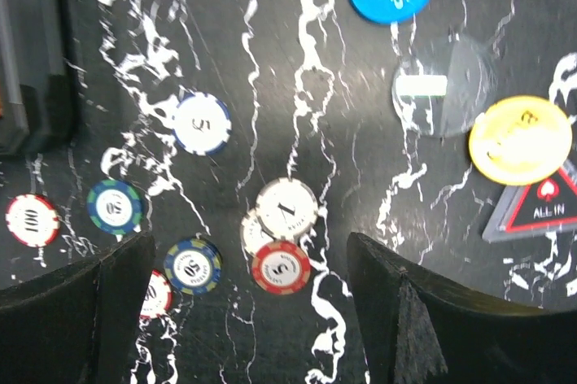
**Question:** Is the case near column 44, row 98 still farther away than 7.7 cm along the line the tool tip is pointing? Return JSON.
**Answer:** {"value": true}

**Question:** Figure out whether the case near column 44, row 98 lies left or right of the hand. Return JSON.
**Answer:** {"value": "left"}

